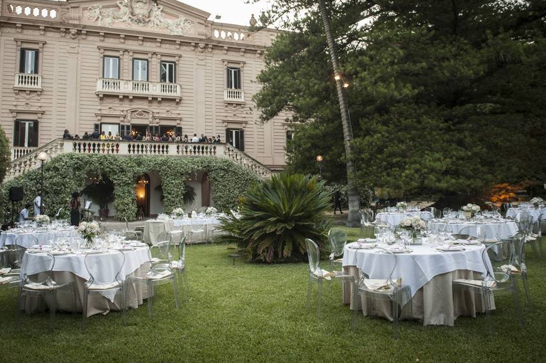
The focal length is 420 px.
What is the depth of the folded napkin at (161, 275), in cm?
618.2
